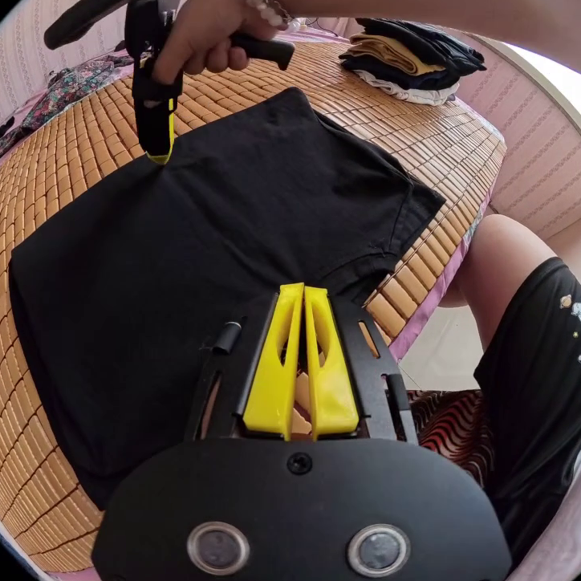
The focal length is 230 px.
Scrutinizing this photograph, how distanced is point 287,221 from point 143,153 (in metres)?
0.233

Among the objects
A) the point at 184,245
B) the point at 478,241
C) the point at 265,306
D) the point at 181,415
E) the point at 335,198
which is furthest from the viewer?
the point at 478,241

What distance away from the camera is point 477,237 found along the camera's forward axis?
0.285 meters

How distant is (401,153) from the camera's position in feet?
0.963

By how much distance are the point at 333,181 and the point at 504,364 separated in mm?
313

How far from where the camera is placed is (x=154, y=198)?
0.205 meters

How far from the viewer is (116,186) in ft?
0.680

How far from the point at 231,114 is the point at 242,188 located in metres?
0.174

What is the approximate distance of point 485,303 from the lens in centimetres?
25.8

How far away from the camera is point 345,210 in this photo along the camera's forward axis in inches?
8.83

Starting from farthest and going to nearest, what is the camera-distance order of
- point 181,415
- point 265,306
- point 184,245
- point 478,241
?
1. point 478,241
2. point 184,245
3. point 181,415
4. point 265,306

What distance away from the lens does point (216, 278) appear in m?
0.183

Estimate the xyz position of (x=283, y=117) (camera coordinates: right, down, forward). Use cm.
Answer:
(-1.5, -25.6, 27.7)

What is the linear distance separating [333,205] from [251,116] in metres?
0.203

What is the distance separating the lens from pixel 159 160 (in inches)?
8.21

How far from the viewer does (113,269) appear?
0.573ft

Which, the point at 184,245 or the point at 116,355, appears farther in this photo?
the point at 184,245

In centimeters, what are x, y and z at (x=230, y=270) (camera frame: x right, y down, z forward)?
(-5.1, -1.7, 18.8)

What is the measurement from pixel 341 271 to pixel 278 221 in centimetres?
7.6

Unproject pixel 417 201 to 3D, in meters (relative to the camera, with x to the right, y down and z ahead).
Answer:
(0.162, -0.115, 0.246)

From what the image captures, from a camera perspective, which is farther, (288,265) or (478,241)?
(478,241)

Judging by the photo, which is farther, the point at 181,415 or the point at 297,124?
the point at 297,124

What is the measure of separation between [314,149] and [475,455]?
0.452m
